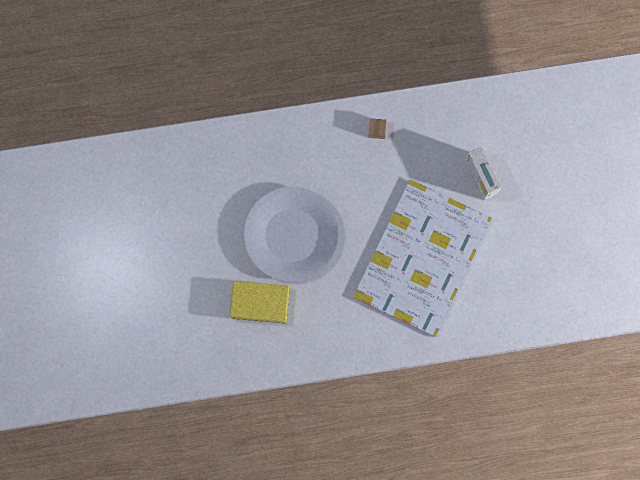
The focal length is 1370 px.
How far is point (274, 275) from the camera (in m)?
2.497
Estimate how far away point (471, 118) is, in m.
2.556
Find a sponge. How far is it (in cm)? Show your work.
Location: (259, 302)
Edge pixels: (231, 299), (287, 304)
Size in pixels = sqrt((287 - 231)^2 + (304 - 299)^2) = 56 px
Real size: about 10.3 cm
Depth = focal length * real size / size in pixels = 1370 * 10.3 / 56 = 252.0 cm
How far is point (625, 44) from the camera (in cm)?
324.8
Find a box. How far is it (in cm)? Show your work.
Location: (482, 173)
Edge pixels: (472, 151), (493, 195)
Size in pixels = sqrt((493 - 472)^2 + (195 - 151)^2) = 49 px
Real size: about 8.8 cm
Depth = focal length * real size / size in pixels = 1370 * 8.8 / 49 = 246.0 cm
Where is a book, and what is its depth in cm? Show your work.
Location: (422, 258)
Edge pixels: (394, 317), (450, 198)
Size in pixels = sqrt((450 - 394)^2 + (317 - 198)^2) = 132 px
Real size: about 24.3 cm
Depth = focal length * real size / size in pixels = 1370 * 24.3 / 132 = 252.2 cm
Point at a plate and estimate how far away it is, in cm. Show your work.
Location: (291, 233)
Edge pixels: (244, 234), (339, 234)
Size in pixels = 339 - 244 = 95 px
Real size: about 17.4 cm
Depth = focal length * real size / size in pixels = 1370 * 17.4 / 95 = 250.9 cm
